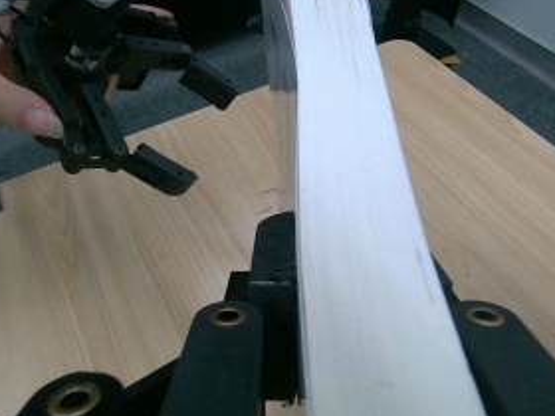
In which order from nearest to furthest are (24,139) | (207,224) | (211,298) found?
(211,298)
(207,224)
(24,139)

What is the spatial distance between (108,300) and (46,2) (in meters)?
0.22

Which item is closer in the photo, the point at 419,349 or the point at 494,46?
the point at 419,349

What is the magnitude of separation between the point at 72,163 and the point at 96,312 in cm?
15.7

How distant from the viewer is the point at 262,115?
0.48 metres

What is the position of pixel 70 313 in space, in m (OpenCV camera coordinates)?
(-0.166, 0.085, 0.348)

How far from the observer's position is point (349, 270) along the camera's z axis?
71mm

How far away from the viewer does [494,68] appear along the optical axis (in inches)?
59.27

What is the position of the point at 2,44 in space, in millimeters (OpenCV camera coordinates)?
(-162, -96, 260)

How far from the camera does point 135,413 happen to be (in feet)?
0.22

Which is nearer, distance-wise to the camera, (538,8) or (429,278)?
(429,278)

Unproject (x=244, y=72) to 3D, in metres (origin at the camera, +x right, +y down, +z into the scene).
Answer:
(-0.115, -0.485, 1.559)

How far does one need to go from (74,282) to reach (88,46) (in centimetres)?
20.5

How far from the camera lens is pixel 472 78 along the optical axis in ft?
4.85

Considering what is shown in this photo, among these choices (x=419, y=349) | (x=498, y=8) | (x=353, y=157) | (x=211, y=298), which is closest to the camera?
(x=419, y=349)

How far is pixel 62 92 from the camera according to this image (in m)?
0.24

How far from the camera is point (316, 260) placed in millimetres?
72

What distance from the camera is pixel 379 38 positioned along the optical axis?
1624 mm

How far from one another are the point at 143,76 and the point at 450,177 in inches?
11.55

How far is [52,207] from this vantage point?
41.6 centimetres

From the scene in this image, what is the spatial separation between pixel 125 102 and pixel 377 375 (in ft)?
5.13

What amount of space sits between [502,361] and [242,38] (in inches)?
69.72

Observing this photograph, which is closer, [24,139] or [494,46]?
[24,139]
